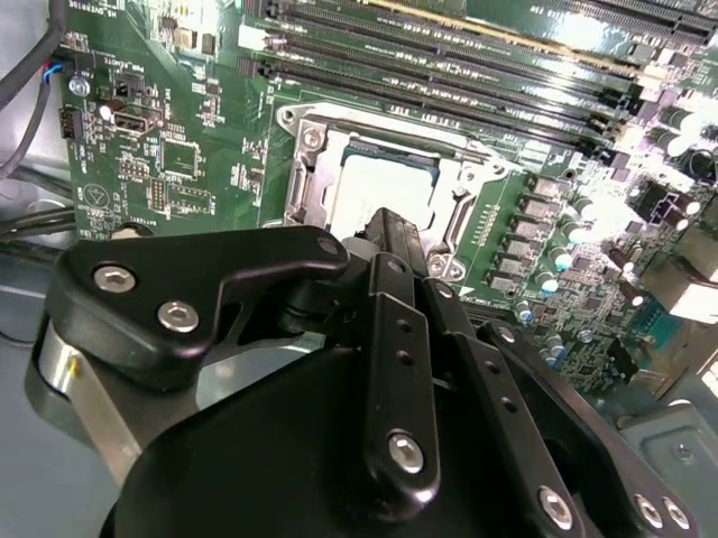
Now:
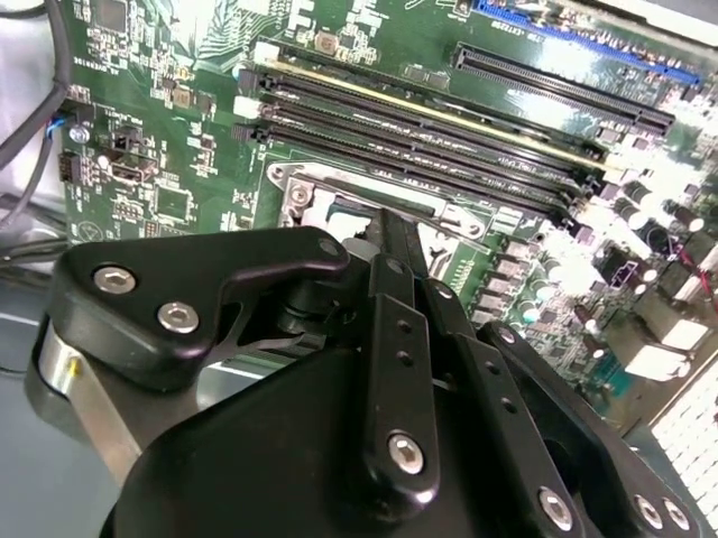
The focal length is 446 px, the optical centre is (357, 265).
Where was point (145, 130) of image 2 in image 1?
[147, 78]
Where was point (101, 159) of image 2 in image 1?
[103, 110]
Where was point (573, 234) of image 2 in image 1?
[608, 163]
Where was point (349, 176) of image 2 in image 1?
[363, 116]
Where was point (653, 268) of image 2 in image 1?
[695, 201]
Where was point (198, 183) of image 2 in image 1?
[204, 134]
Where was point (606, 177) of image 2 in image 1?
[643, 96]
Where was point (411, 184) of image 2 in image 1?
[429, 121]
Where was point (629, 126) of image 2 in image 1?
[667, 38]
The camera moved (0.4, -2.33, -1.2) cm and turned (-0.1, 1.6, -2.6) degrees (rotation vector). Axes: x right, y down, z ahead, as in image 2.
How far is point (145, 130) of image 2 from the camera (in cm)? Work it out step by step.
Match in image 1: (147, 78)
Lens distortion: small
With the camera's turn undone = (147, 78) rotated by (0.1, -1.6, 2.6) degrees = (140, 65)
Shift in y = 65 - 130 = -65 px
Pixels from centre = 65 - 265 = -200 px
Depth = (focal length * move down - pixels from centre * move ahead) / shift = (446 * (-2.33) - (-200) * (-1.2)) / (-65) = (-1039.18 - 240) / (-65) = -1279.18 / (-65) = 19.7 cm
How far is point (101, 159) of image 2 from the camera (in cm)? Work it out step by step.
Match in image 1: (103, 110)
Lens distortion: small
With the camera's turn undone = (103, 110) rotated by (0.1, -1.6, 2.6) degrees = (94, 95)
Shift in y = 95 - 159 = -64 px
Pixels from centre = 95 - 265 = -170 px
Depth = (focal length * move down - pixels from centre * move ahead) / shift = (446 * (-2.33) - (-170) * (-1.2)) / (-64) = (-1039.18 - 204) / (-64) = -1243.18 / (-64) = 19.4 cm
